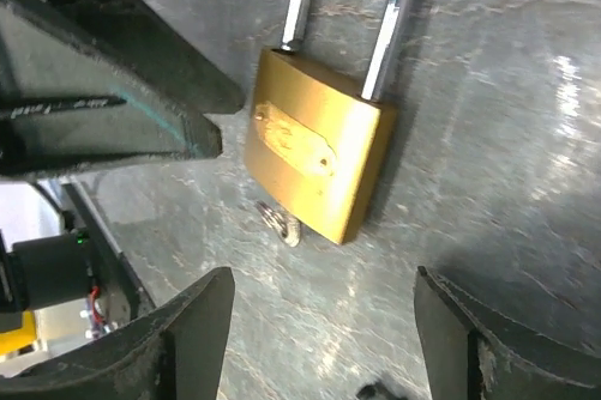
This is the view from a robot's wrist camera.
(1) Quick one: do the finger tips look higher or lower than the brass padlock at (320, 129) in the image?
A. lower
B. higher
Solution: A
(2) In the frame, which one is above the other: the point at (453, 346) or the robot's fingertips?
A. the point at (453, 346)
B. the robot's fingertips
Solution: B
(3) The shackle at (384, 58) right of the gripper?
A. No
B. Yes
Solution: B
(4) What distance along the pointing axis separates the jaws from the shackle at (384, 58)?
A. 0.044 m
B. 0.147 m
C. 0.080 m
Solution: A
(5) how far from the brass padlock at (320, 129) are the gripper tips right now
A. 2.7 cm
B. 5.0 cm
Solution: B
